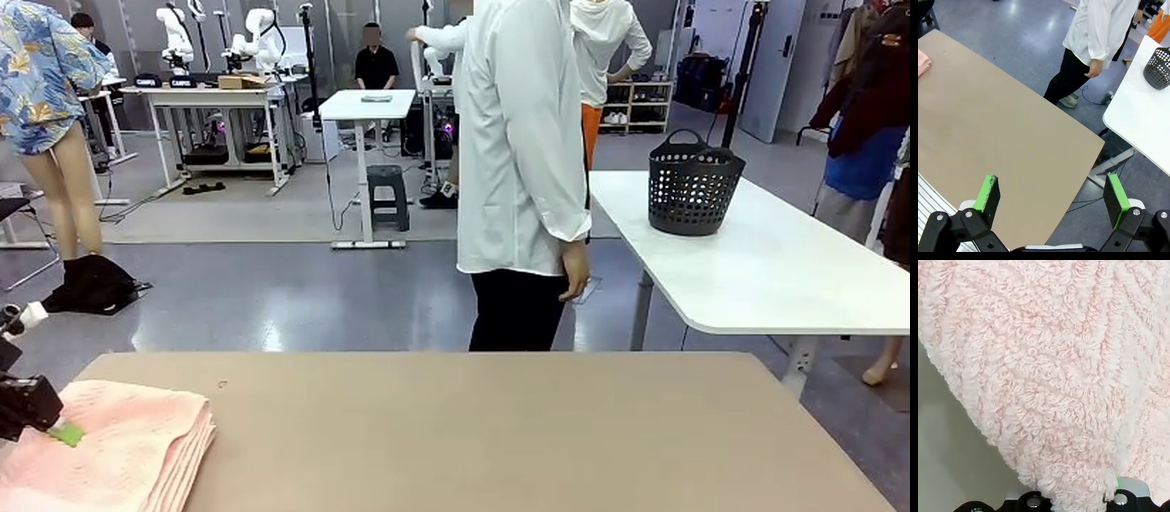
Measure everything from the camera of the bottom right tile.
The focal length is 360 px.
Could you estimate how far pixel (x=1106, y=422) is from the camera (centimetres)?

About 11.5 cm.

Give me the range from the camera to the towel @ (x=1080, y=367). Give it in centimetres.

About 11.5 cm.

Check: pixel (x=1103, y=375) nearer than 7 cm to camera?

No.

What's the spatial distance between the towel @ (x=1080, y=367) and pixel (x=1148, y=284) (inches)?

About 1.9 in.

